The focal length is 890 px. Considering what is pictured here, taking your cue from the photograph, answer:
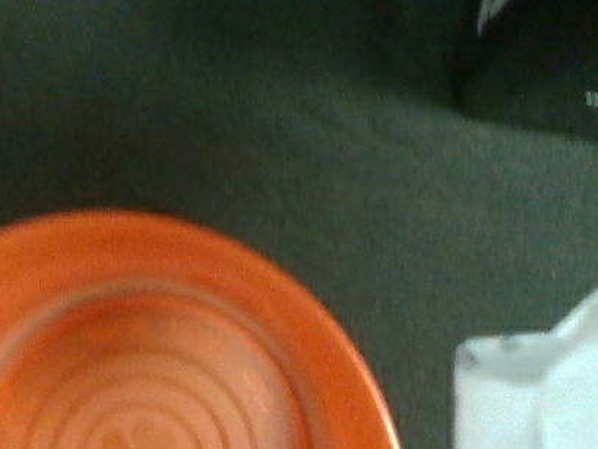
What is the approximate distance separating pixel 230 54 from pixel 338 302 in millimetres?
67

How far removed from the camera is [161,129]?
0.221 m

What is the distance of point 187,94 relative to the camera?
0.221m

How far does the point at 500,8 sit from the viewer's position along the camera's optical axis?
0.176 metres

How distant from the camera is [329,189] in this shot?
0.222 m

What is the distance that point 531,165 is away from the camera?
223 mm

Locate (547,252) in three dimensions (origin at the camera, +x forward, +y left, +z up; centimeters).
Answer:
(22.3, -6.1, -0.7)

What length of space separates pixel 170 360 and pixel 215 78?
7.1 cm

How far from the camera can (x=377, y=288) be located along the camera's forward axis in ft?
0.727

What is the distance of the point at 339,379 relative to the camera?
18.7 centimetres

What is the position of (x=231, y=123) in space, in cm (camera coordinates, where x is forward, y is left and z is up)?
(22.1, 1.7, 2.5)

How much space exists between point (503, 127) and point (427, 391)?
0.068 metres

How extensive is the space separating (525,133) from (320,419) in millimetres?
86

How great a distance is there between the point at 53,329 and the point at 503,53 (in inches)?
4.86

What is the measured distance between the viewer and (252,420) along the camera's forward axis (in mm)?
217

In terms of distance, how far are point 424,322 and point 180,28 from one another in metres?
0.095

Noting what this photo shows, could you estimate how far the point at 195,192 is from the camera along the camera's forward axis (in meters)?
0.221

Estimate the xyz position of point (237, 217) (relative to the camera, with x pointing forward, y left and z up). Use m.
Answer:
(0.221, 0.015, 0.002)
